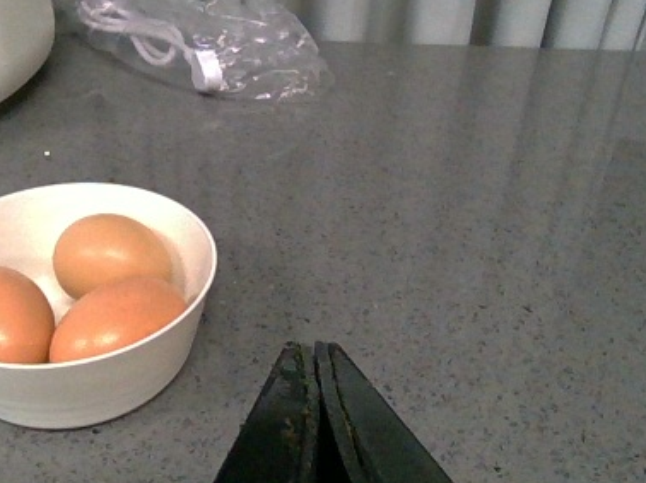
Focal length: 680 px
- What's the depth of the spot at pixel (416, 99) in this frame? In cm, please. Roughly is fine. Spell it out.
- Fifty-five centimetres
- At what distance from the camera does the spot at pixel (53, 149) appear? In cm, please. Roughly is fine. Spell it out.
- Forty-three centimetres
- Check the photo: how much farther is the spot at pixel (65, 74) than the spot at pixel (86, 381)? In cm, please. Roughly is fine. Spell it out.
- Thirty-three centimetres
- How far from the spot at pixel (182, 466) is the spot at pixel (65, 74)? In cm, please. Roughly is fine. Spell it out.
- Forty-one centimetres
